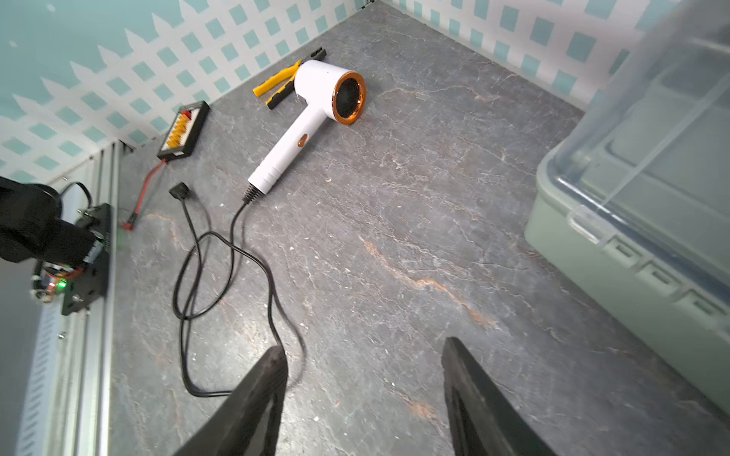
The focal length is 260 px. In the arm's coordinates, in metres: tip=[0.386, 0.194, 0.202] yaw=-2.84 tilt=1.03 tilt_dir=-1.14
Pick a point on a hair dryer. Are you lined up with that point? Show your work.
Hair dryer: pixel (330, 86)
Where the gripper would land if it went straight down: (401, 381)
Error right in the image ~ -0.070 m
Error up in the image ~ 0.357 m
Image right, in the arm's axes = (cos(yaw), sin(yaw)) = (cos(-2.84), sin(-2.84)) = (-0.955, -0.297)
Image up, in the arm's axes = (-sin(yaw), cos(yaw)) = (0.297, -0.955)
Move = error right * image right + error up * image up = -0.070 * (-0.955, -0.297) + 0.357 * (0.297, -0.955) = (0.173, -0.320) m
Goal = tip + move = (0.386, 0.194) + (0.173, -0.320) = (0.559, -0.126) m
Distance to move = sqrt(0.173**2 + (-0.320)**2) = 0.364 m
Lined up (within 0.02 m)? 0.364 >= 0.02, so no
